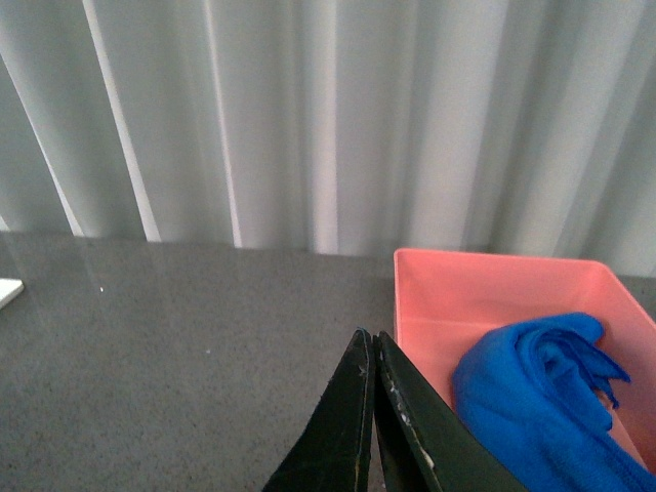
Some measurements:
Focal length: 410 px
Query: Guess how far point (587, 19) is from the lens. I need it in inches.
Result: 18.4in.
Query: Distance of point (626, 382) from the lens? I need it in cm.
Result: 40.7cm.
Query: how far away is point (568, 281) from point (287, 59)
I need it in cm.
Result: 45.8cm.
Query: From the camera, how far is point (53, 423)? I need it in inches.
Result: 16.3in.
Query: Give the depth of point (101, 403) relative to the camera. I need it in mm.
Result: 434mm.
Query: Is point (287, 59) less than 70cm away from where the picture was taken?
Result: Yes.
